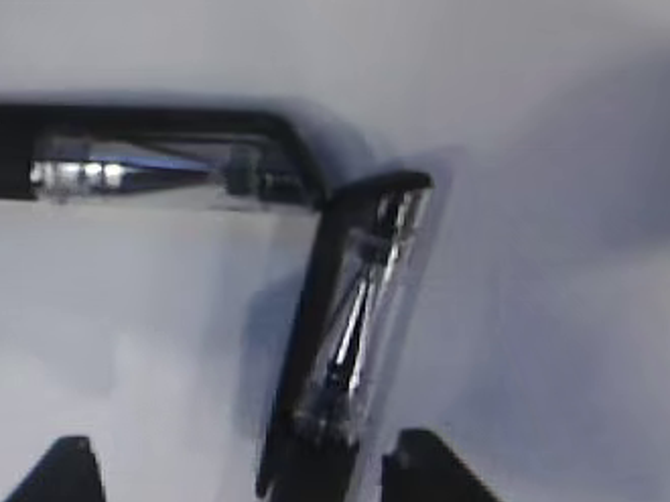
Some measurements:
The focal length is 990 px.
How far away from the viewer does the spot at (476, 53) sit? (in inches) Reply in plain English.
The camera is separated from the spot at (476, 53) by 5.1 in.

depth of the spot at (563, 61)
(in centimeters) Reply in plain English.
The range from the camera to the spot at (563, 61) is 12.9 cm.

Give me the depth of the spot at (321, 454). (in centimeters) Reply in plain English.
The spot at (321, 454) appears at a camera distance of 13.6 cm.

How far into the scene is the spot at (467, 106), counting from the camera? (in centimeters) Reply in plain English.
The camera is separated from the spot at (467, 106) by 13.1 cm.

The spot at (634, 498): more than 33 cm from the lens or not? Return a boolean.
False

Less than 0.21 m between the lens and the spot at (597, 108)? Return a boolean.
True

